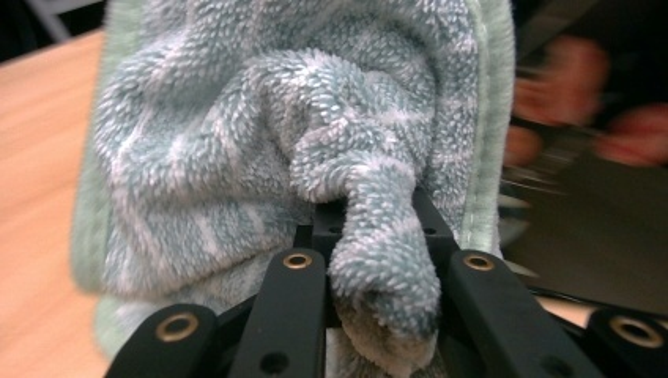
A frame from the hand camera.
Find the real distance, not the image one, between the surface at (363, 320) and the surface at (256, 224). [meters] Estimated: 0.041 meters.
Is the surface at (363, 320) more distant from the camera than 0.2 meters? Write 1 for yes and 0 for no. 0
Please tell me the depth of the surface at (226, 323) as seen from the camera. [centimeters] The camera is 6.6 centimeters from the surface at (226, 323).
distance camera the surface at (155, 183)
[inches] It's roughly 3.4 inches from the lens.
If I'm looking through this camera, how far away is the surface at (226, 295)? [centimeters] Around 9.9 centimeters.
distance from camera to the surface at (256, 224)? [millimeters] I'd estimate 96 millimeters.
